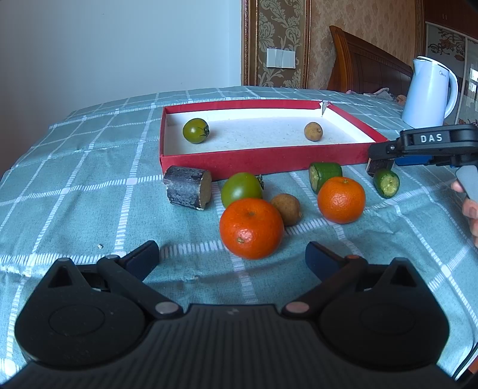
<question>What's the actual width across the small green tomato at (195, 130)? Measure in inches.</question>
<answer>Approximately 1.4in.</answer>
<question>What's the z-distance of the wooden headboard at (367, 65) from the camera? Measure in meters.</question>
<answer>Maybe 1.143m.</answer>
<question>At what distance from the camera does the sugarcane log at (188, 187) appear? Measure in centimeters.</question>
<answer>It's 17.6cm away.</answer>
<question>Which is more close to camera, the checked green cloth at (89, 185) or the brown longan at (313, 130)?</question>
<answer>That's the checked green cloth.</answer>
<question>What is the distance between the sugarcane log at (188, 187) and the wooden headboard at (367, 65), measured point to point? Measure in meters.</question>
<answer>Best guess: 1.606m.</answer>
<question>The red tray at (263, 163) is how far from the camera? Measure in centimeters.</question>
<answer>It's roughly 22.8cm from the lens.</answer>
